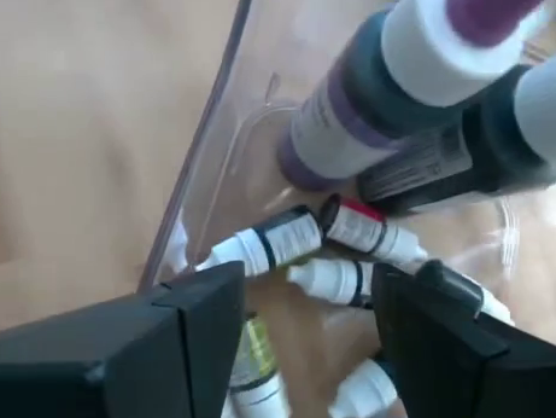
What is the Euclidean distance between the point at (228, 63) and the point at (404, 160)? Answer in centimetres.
8.9cm
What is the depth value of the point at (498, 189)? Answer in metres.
0.115m
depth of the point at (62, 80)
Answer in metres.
0.154m
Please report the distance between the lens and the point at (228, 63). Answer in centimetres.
17.4cm
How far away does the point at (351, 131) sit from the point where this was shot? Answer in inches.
4.5in
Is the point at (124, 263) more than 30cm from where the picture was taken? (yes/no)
no
